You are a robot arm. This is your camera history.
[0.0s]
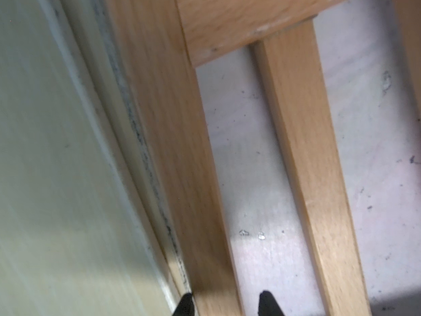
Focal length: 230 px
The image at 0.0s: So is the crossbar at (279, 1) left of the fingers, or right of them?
Right.
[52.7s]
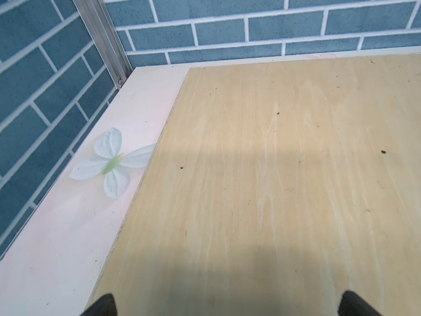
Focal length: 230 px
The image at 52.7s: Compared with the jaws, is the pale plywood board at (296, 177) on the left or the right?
Right.
